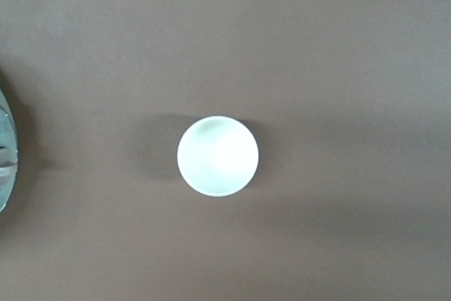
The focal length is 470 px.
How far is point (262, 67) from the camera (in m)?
0.505
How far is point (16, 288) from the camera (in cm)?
56.9
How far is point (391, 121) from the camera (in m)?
0.510
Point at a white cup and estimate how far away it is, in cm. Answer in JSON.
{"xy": [217, 156], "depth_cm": 46.2}
